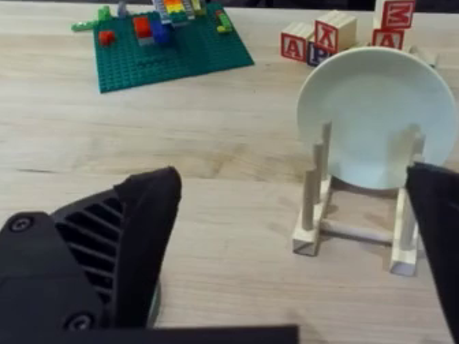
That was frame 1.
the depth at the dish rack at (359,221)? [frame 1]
Approximately 36.4 cm.
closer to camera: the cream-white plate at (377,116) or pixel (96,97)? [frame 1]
The cream-white plate at (377,116).
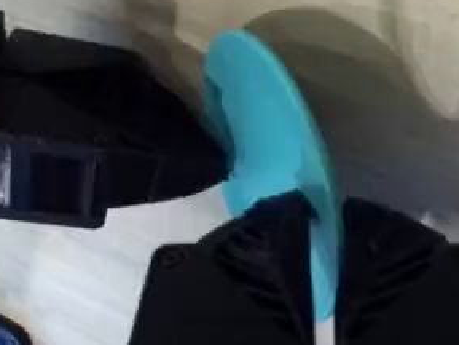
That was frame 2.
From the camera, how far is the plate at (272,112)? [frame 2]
Approximately 21.1 cm.
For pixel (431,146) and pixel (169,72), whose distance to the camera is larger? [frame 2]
Pixel (169,72).
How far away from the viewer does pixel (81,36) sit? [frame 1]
Approximately 61.0 cm.
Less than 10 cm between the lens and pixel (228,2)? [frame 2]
No.
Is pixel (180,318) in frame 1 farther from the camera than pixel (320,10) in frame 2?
Yes.
